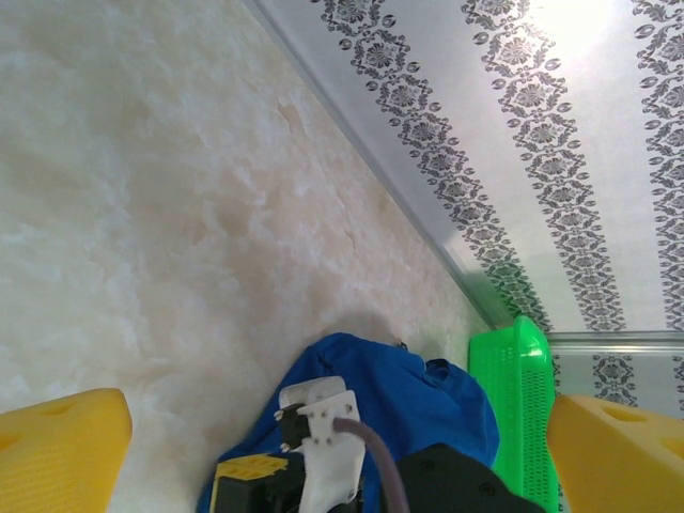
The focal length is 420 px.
dist the t-shirt seen at column 428, row 390 to the basket seen at column 513, row 374	28.0 cm.
farthest of the spot at column 572, row 235 and the spot at column 588, row 74	The spot at column 572, row 235.
depth reading for the t-shirt seen at column 428, row 390	47.6 cm.
camera-to-basket seen at column 513, row 374 distance	68.2 cm.
the spot at column 280, row 177 observed depth	42.2 cm.
measured distance the spot at column 588, row 74 to the spot at column 73, row 49	47.4 cm.
farther item, the spot at column 601, row 193 vs the spot at column 87, row 423	The spot at column 601, row 193.
